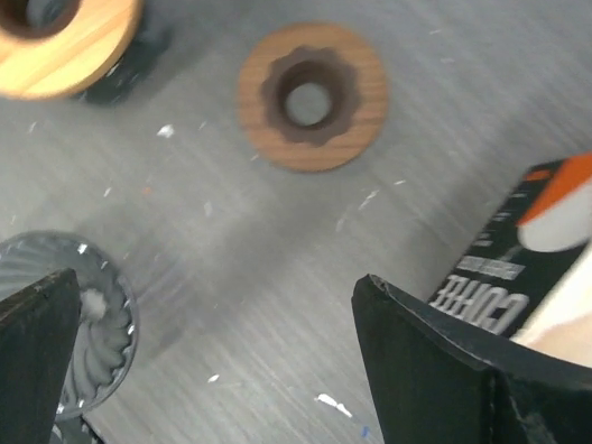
<question>Which of these two is further from the camera: pixel [3, 83], pixel [147, 342]?</question>
<answer>pixel [147, 342]</answer>
<question>Would pixel [56, 382] be farther from the viewpoint than pixel [222, 364]?</question>
<answer>no</answer>
<question>Roughly how far is pixel [333, 241] from pixel [222, 364] in the actual scene?</question>
<answer>about 121mm</answer>
<question>Would pixel [179, 256] be more than 500mm from the camera in this shot?</question>
<answer>no</answer>
<question>Guess how far pixel [333, 241] is from the lens.</question>
<answer>about 354mm</answer>
<question>How far is it from pixel [56, 382] over to pixel [3, 83]?</question>
<answer>about 203mm</answer>
<question>Tell me the distance between pixel [147, 342] and pixel [168, 184].</question>
<answer>about 119mm</answer>
